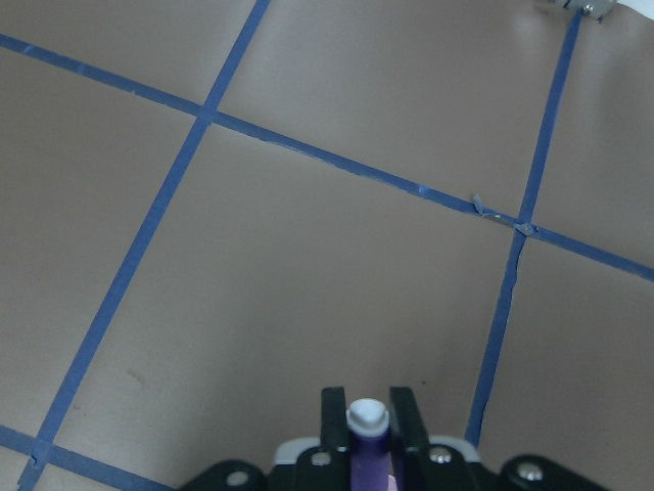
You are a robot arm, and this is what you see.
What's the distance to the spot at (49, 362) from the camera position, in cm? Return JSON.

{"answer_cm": 28.9}

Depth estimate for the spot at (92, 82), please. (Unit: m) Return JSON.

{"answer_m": 0.336}

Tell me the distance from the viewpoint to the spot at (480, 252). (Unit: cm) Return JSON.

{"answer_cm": 33.3}

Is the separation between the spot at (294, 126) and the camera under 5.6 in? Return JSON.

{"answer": false}

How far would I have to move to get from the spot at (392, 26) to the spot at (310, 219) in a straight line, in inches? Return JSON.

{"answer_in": 6.7}

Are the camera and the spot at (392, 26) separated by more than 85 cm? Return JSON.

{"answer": false}

